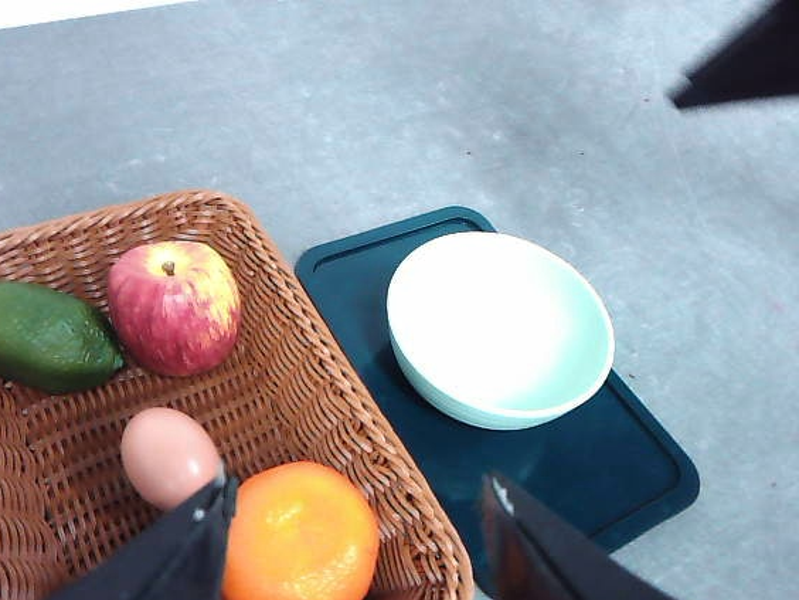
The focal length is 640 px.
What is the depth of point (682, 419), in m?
0.438
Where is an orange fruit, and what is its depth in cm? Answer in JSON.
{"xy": [303, 531], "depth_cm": 28.5}
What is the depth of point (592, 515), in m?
0.383
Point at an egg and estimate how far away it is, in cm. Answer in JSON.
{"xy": [170, 457], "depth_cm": 31.6}
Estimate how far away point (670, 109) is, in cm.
65.9
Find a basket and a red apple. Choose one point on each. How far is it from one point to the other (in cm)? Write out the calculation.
Basket: at (36, 500), depth ≈ 32.8 cm
Red apple: at (170, 290), depth ≈ 33.6 cm
Offset in the image plane ≈ 12.5 cm
Depth offset = 33.6 − 32.8 = 0.8 cm
Distance = √(offset in the image plane² + depth offset²) = √(12.5² + 0.8²) = 12.5 cm
